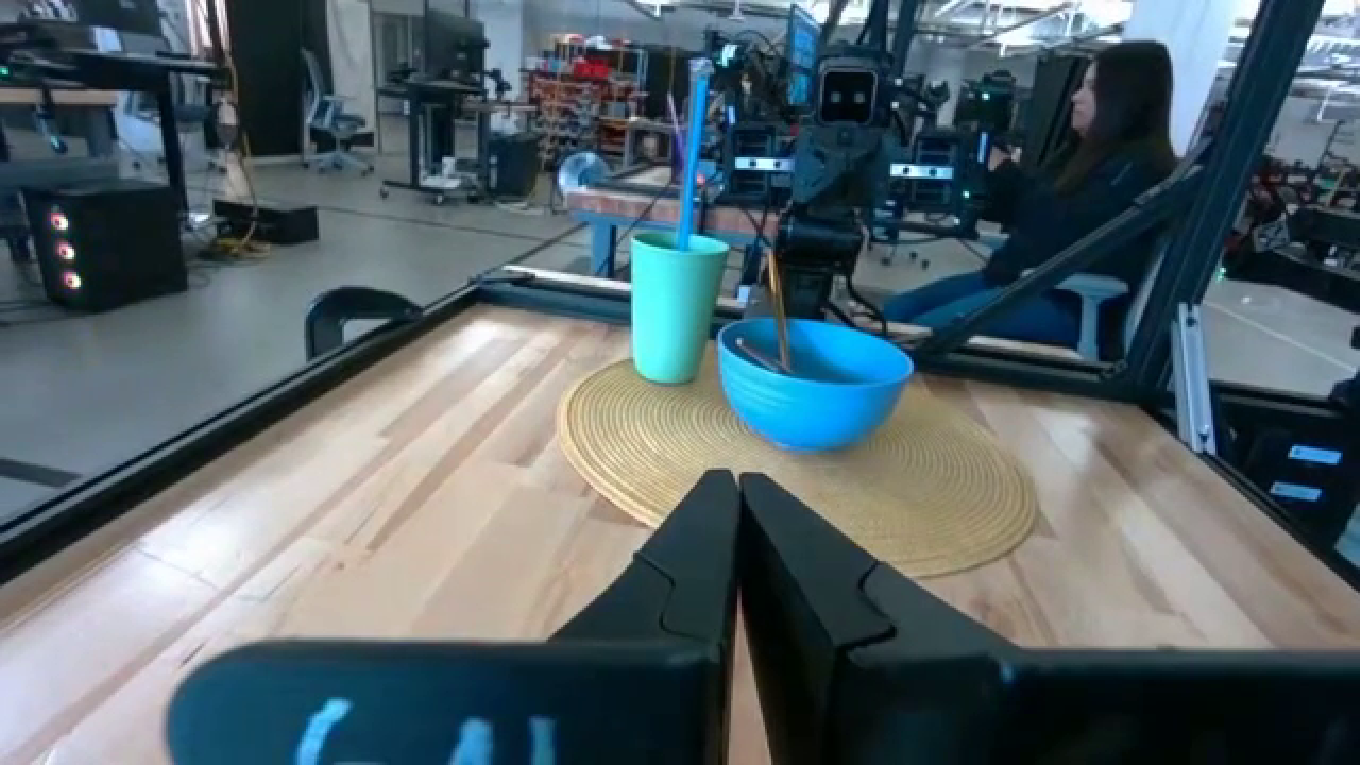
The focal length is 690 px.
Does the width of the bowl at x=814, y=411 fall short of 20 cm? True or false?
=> True.
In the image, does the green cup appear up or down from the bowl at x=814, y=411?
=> Up.
